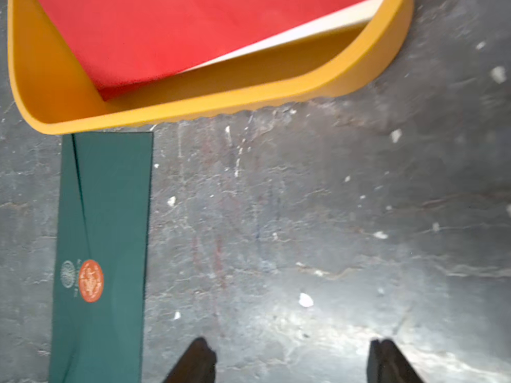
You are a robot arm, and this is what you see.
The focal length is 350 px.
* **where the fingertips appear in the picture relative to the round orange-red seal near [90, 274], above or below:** below
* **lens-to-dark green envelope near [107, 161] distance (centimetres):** 27
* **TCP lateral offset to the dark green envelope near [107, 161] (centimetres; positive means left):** 15
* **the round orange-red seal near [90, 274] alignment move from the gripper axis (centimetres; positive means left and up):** [17, -11]
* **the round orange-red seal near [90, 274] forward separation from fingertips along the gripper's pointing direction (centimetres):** 14
